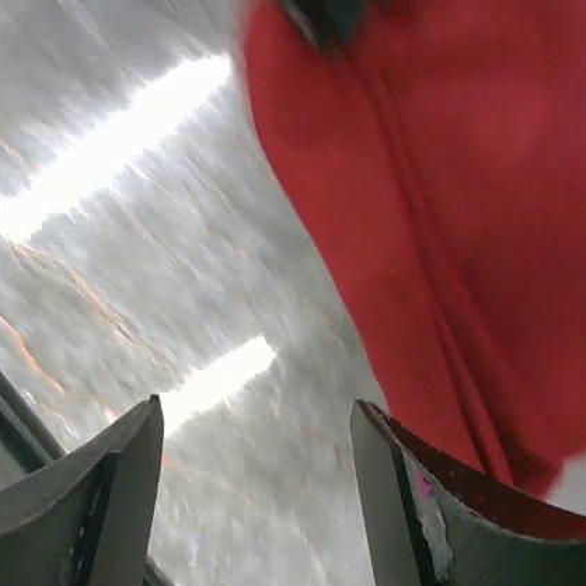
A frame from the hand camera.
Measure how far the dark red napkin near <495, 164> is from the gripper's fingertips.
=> My estimate: 0.143 meters.
